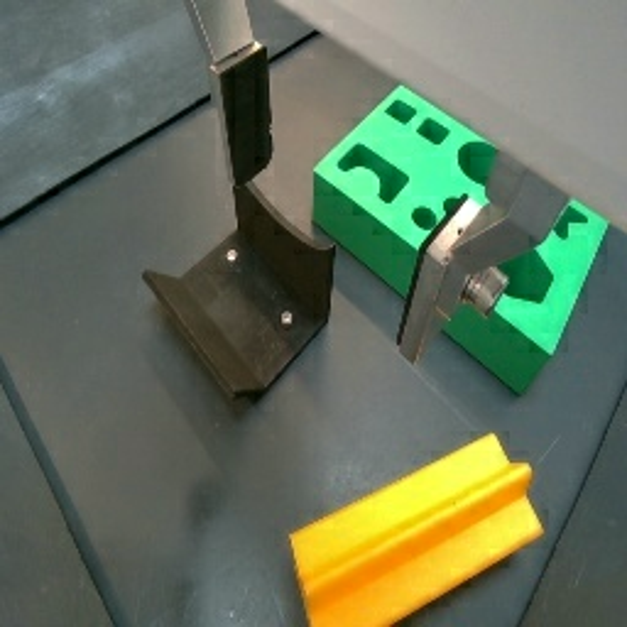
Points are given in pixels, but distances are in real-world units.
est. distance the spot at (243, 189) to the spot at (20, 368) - 218 millimeters
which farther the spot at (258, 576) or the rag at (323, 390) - Not in the image
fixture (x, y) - (246, 307)
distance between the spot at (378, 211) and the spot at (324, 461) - 166 millimeters
